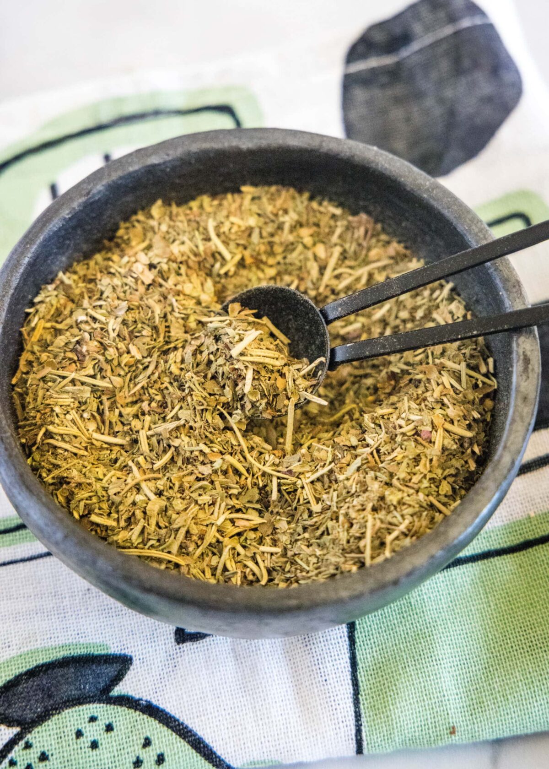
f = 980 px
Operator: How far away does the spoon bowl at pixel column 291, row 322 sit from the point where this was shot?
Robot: 8.7 in.
